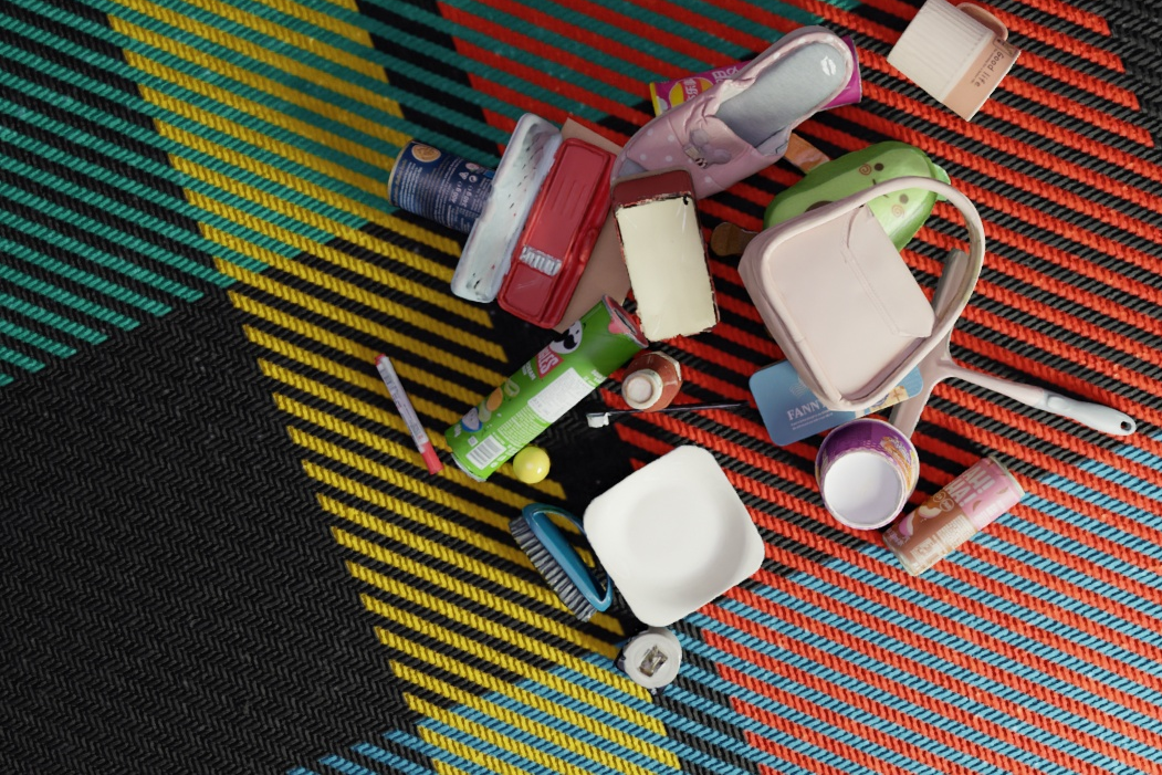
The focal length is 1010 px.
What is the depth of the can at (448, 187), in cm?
108.0
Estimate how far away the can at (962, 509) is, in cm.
107.6
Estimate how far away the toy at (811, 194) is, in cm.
104.8
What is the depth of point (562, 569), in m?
1.083
